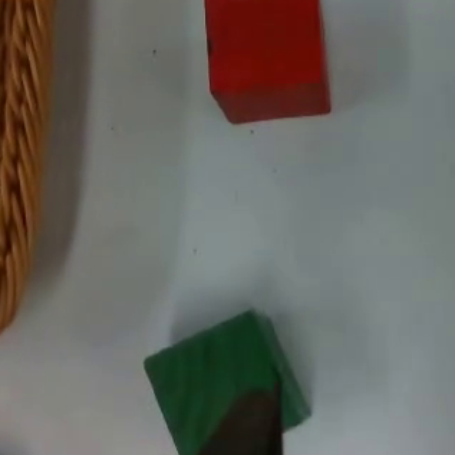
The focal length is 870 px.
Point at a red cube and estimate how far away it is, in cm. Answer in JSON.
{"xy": [264, 22], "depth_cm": 37.0}
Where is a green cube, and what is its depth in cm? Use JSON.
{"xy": [236, 358], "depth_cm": 34.6}
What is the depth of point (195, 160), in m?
0.41
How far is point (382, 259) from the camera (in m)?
0.40
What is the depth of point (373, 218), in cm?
40.2
